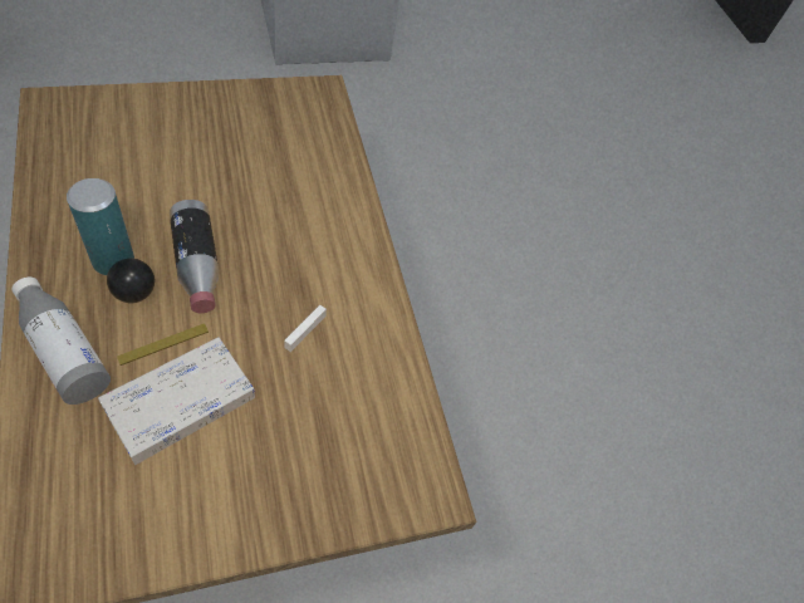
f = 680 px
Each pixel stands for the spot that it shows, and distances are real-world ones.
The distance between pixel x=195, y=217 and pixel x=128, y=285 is 12.9 centimeters.
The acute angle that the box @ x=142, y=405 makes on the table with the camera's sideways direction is 37 degrees.
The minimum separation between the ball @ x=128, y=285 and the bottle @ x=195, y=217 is 2.7 centimeters.
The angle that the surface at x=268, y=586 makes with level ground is 0 degrees.
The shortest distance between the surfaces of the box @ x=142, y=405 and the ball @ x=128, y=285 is 9.9 centimeters.
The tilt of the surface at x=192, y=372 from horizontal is 0 degrees.
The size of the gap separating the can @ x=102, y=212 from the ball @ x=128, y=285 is 0.6 centimeters.
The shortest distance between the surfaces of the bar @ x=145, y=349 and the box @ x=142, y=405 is 2.6 centimeters.
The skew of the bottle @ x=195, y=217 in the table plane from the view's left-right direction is 74 degrees.
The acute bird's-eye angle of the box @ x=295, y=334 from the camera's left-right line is 55 degrees.
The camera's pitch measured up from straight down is 35 degrees.
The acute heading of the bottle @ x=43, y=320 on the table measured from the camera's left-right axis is 51 degrees.
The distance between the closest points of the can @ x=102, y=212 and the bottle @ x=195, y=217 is 5.2 centimeters.
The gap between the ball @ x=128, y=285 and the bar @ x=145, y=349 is 5.7 centimeters.
